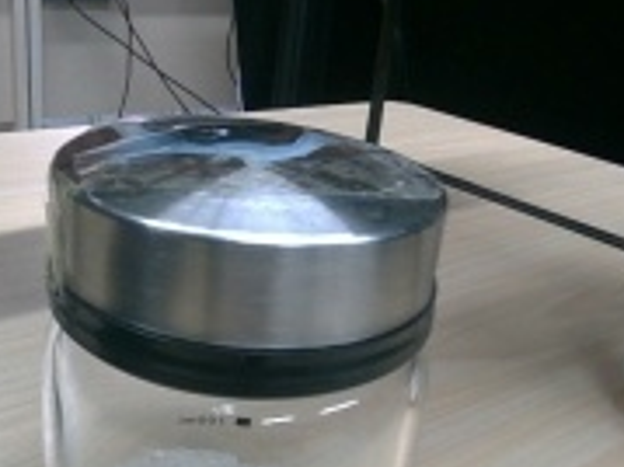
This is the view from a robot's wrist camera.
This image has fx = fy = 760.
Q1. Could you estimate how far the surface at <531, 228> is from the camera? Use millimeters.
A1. 427 millimeters

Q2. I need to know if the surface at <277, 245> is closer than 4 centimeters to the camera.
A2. no

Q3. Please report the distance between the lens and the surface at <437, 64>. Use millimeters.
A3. 1398 millimeters

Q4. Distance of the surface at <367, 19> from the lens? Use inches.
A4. 59.1 inches

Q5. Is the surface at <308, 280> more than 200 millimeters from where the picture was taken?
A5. no

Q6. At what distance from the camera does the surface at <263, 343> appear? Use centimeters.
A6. 8.2 centimeters

